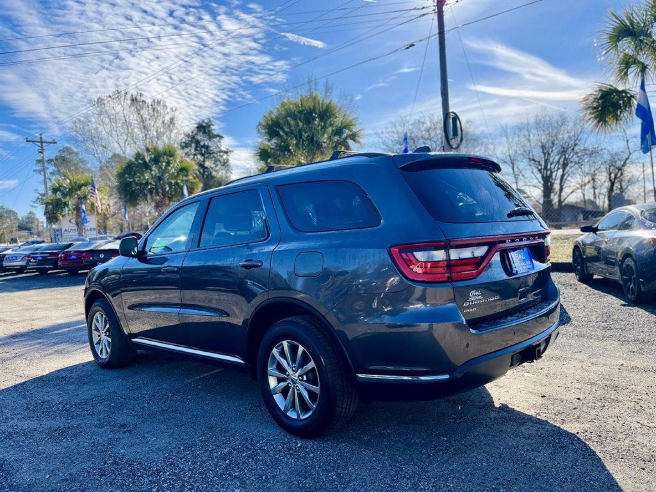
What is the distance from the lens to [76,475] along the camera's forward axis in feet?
9.86

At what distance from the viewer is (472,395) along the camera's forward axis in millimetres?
3992

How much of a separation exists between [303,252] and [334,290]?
385 millimetres

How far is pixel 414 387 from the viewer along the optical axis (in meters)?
2.83

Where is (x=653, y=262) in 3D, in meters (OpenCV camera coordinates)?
(4.36, 0.22, 6.50)

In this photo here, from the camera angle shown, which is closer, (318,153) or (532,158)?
(318,153)

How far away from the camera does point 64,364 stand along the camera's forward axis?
227 inches

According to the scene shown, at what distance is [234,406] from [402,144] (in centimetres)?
3173

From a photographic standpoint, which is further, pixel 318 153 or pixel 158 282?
pixel 318 153

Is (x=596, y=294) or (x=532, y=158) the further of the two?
(x=532, y=158)

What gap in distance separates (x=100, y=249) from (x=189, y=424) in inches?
632

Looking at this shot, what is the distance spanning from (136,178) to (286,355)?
83.7 feet

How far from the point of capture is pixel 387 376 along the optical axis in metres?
2.89

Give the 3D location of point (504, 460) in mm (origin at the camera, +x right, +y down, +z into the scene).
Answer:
(1066, 1291, 2920)

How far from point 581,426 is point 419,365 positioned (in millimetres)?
1424

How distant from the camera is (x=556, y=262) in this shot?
1076 centimetres

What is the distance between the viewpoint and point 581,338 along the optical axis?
5.49m

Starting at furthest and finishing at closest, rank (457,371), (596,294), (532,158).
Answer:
(532,158) → (596,294) → (457,371)

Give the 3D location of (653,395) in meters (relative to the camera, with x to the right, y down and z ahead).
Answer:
(2.53, 1.16, 3.77)

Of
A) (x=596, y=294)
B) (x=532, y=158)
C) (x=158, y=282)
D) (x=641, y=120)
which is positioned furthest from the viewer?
(x=532, y=158)

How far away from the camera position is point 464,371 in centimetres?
281

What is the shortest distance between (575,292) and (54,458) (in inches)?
307

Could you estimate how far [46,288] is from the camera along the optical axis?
1553 cm
